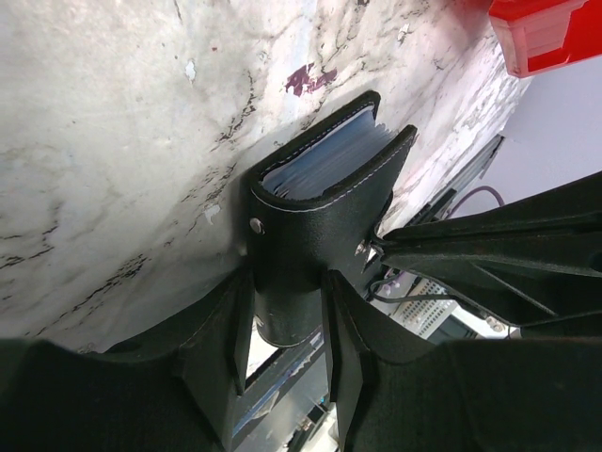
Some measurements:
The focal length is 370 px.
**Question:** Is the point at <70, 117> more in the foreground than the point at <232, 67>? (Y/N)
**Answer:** Y

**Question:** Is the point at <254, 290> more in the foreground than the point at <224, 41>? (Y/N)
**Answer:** N

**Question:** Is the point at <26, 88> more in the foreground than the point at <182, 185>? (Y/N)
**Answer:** Y

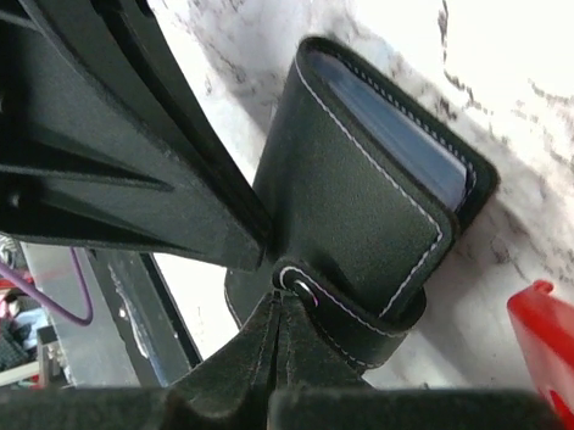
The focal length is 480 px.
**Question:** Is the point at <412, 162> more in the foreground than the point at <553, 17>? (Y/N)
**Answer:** N

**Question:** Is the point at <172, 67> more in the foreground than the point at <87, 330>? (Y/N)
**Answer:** Y

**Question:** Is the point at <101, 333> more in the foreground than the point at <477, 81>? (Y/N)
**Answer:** N

